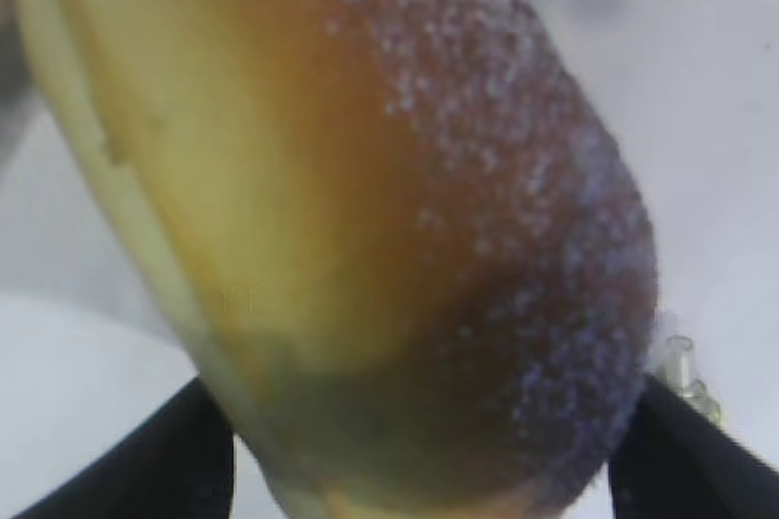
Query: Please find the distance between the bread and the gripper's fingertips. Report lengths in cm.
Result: 6.3cm.
